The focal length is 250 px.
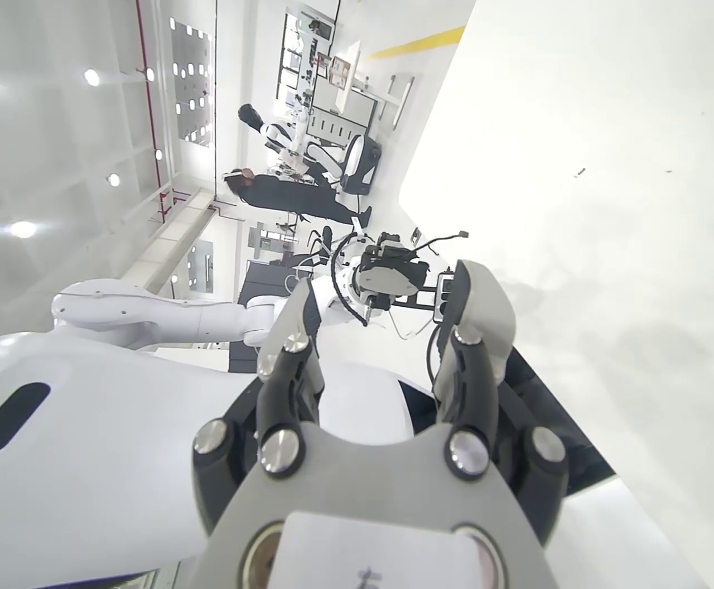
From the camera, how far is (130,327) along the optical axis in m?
0.442

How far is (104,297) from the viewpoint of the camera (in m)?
0.420

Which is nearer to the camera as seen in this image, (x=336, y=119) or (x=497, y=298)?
(x=497, y=298)

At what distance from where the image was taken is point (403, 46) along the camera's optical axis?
279.8 cm

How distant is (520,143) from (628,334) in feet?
0.946

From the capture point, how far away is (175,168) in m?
6.046

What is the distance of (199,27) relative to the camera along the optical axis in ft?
16.551

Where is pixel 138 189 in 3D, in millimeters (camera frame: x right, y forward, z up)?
(-5127, 5299, 1825)

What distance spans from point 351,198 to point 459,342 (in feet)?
12.192

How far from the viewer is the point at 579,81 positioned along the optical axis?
304 millimetres

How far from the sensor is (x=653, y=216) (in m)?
0.226

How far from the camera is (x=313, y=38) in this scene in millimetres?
5237

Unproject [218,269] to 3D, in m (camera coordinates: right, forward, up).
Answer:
(-3.613, 5.599, 0.133)

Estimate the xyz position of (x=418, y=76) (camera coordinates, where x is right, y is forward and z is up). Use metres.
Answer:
(0.376, 2.365, 1.896)

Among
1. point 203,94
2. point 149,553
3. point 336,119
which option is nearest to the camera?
point 149,553

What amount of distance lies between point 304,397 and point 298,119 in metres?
3.364

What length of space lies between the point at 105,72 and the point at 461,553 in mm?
7292

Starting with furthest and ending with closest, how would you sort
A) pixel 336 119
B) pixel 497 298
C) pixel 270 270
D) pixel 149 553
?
1. pixel 270 270
2. pixel 336 119
3. pixel 149 553
4. pixel 497 298

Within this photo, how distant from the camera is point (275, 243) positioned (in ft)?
17.242

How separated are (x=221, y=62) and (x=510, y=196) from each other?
753.7cm

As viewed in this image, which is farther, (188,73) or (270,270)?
(188,73)

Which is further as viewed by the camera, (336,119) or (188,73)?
(188,73)

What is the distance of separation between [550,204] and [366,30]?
5.467m
